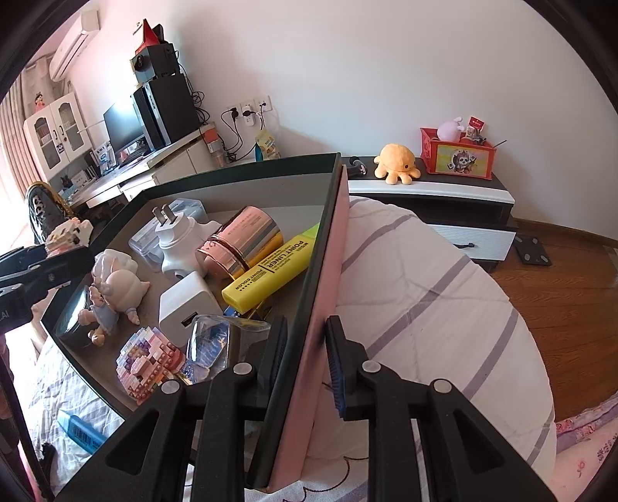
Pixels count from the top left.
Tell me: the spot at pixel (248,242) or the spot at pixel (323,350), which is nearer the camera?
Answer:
The spot at pixel (323,350) is nearer the lens.
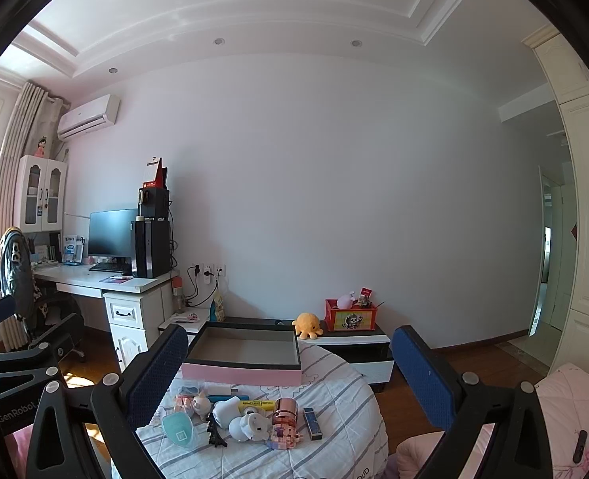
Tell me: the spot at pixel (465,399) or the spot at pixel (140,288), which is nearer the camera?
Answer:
The spot at pixel (465,399) is nearer the lens.
